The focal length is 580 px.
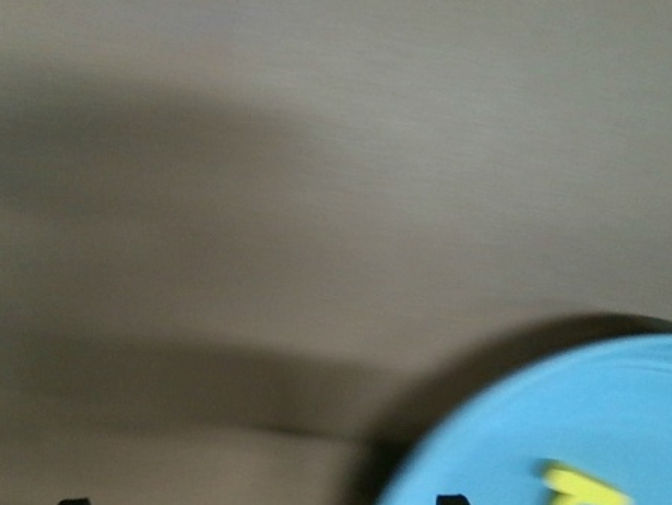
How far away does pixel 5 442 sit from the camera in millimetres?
198

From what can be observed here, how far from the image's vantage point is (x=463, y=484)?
21.4 cm

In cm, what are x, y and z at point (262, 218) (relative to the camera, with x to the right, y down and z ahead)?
(-2.4, -1.1, 19.2)

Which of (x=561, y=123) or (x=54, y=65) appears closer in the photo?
(x=54, y=65)

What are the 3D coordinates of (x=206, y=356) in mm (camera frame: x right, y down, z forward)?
(-45, 37, 200)

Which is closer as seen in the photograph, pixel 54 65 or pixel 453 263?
pixel 54 65

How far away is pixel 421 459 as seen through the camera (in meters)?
0.190

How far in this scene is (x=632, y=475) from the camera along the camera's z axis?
223 mm

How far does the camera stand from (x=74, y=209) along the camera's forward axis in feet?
0.608

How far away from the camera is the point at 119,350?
0.644 feet

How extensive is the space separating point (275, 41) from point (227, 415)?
0.127 metres

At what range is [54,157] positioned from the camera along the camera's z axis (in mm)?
181

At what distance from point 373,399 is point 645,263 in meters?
0.107

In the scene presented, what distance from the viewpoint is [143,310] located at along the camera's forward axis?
0.638 feet

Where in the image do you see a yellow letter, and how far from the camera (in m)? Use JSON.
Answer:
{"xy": [582, 501], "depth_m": 0.213}

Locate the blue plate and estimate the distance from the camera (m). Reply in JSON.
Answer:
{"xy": [662, 442], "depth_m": 0.221}

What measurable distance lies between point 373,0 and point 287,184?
0.061m

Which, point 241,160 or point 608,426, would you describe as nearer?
point 241,160

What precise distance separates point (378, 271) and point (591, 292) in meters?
0.077
